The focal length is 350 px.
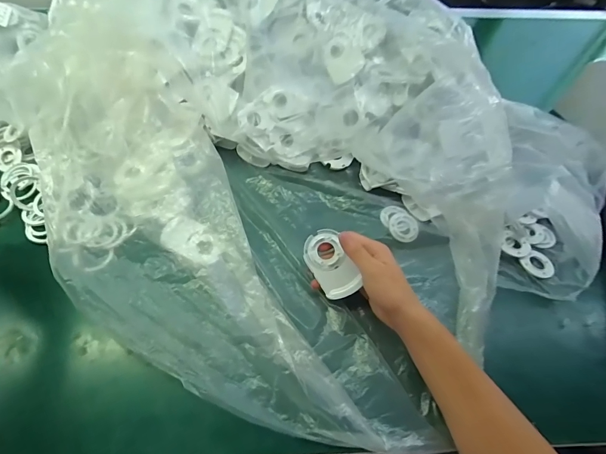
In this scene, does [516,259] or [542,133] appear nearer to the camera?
[516,259]

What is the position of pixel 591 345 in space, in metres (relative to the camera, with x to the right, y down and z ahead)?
(0.348, 0.145, 0.466)

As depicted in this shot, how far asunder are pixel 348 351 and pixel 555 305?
294 millimetres

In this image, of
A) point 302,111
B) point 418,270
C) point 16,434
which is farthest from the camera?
point 302,111

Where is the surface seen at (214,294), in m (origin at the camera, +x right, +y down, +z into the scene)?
(-0.111, 0.083, 0.424)

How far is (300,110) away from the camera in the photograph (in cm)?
56.1

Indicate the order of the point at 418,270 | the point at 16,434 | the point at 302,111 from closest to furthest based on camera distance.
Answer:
the point at 16,434, the point at 418,270, the point at 302,111

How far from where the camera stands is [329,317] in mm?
442

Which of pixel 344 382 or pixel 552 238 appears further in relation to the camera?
pixel 552 238

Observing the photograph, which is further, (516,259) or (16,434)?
(516,259)

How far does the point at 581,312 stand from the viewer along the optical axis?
0.500 metres

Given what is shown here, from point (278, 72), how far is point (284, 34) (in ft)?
0.273

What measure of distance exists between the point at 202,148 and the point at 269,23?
0.865 ft

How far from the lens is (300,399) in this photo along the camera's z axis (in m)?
0.366

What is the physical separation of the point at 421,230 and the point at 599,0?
1598 mm

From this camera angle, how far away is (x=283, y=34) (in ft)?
2.036

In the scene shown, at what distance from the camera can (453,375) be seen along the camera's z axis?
0.363m

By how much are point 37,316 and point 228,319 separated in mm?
277

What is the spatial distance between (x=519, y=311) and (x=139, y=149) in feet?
1.838

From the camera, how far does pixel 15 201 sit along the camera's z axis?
45.8 cm

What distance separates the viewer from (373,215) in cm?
53.6

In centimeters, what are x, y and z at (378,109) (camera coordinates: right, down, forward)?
(11.2, -17.8, 54.6)

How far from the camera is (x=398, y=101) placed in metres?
0.559
